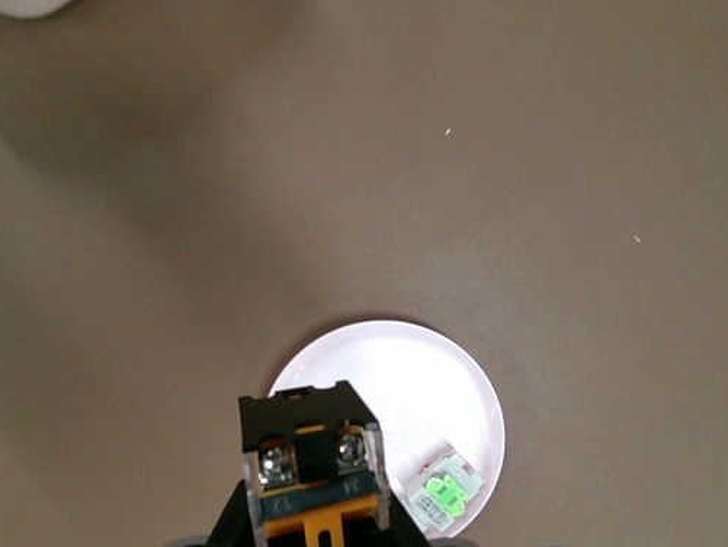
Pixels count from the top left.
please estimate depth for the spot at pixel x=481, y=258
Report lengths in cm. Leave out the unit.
43.0

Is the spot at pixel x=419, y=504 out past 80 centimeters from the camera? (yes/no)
No

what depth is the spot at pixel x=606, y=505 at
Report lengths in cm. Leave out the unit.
43.9

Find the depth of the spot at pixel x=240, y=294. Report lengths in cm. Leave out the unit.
42.5

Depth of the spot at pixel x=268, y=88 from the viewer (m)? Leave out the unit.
0.421

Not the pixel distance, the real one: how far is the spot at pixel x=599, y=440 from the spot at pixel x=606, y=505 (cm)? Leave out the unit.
5.4

